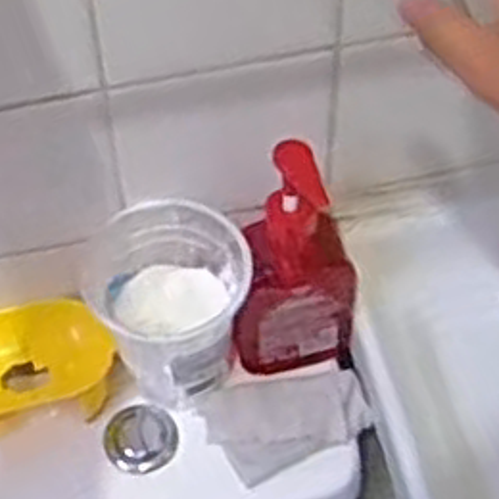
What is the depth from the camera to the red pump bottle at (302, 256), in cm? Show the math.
Edges: (298, 139), (274, 374)
True span across the line of sight ≈ 17.1 cm
Span in pixels = √((298 - 274)² + (374 - 139)²) = 236 px
Focal length ≈ 1150 px
Depth = focal length · true span / span in pixels = 1150 · 17.1 / 236 = 83.3 cm
